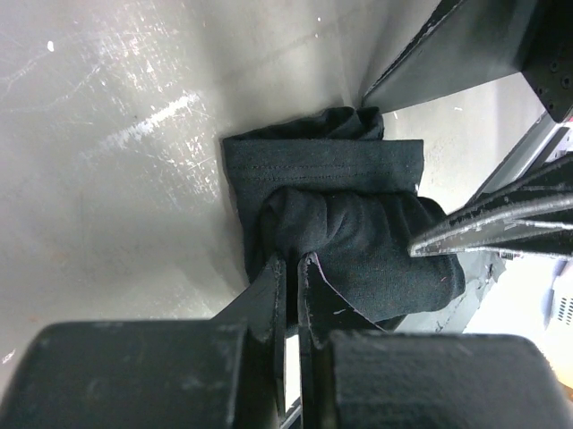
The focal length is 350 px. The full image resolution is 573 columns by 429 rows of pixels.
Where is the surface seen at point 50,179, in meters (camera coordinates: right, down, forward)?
(-0.071, -0.011, 0.102)

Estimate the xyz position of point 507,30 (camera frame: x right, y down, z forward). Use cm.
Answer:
(9.4, -8.0, 15.0)

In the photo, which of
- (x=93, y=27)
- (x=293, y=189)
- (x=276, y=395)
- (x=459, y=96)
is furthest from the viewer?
(x=459, y=96)

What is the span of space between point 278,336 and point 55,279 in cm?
8.3

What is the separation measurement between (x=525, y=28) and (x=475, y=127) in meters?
0.138

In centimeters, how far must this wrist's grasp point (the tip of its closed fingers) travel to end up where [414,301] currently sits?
6.0

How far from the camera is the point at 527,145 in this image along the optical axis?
373 millimetres

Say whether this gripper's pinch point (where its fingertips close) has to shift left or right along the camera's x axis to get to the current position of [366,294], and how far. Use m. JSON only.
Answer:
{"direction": "right", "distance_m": 0.031}

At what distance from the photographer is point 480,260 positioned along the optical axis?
1.161 feet

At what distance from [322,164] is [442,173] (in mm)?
155

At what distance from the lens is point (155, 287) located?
0.134 metres

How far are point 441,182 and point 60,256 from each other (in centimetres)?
24.9

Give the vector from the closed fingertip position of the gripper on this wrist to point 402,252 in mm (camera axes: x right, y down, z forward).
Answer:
(48, -3, 6)

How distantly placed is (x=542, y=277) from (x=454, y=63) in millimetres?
574

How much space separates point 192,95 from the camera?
0.123 meters

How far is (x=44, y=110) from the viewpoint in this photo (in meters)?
0.096

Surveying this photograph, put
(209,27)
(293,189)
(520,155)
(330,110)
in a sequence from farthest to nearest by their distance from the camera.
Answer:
(520,155) → (330,110) → (293,189) → (209,27)

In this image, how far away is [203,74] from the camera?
0.123 metres

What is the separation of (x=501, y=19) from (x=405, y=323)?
21.6cm

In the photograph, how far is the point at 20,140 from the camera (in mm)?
95

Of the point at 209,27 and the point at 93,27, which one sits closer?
the point at 93,27

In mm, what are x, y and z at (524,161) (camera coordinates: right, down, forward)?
(251, -58, 373)

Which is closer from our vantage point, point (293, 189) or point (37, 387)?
point (37, 387)

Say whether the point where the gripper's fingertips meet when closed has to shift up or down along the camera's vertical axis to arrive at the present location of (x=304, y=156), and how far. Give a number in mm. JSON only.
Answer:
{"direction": "up", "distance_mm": 43}

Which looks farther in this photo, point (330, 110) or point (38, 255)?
point (330, 110)

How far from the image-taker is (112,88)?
0.106 m

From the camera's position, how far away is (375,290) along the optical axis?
150mm
